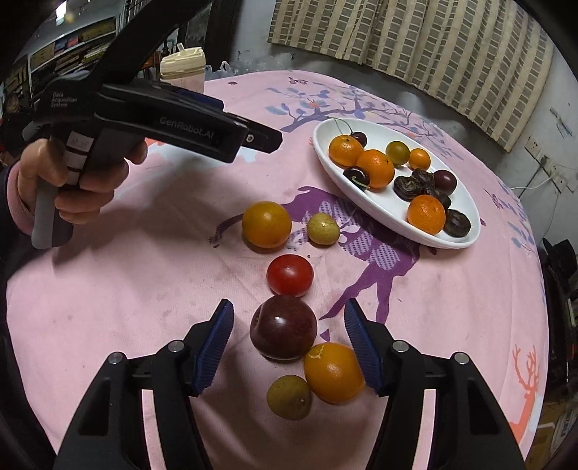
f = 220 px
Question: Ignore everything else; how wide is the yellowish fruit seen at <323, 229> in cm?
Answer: 2.6 cm.

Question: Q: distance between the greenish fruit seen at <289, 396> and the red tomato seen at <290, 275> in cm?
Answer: 7.3 cm.

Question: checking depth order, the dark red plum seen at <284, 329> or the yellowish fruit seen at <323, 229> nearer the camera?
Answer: The dark red plum.

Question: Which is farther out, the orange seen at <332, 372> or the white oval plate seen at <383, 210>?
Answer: The white oval plate.

